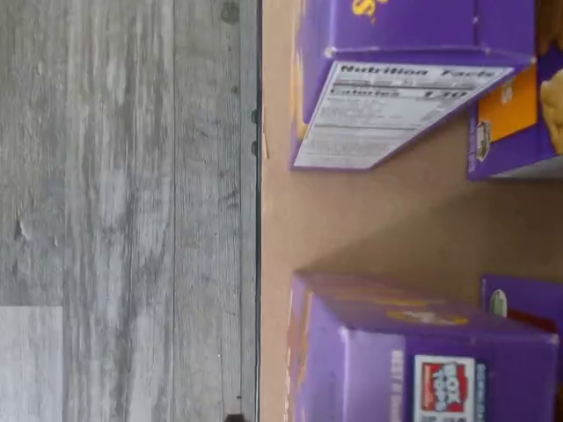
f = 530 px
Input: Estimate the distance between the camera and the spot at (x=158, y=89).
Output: Around 38.0 cm.
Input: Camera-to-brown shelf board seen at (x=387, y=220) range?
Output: Around 31.4 cm.
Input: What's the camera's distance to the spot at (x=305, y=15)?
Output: Around 17.1 cm.
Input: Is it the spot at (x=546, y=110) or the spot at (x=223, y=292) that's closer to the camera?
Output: The spot at (x=546, y=110).
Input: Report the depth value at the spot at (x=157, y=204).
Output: Around 37.7 cm.
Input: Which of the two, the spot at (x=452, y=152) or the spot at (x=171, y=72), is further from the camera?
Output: The spot at (x=171, y=72).
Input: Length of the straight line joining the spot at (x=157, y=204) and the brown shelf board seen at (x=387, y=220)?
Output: Around 16.5 cm.
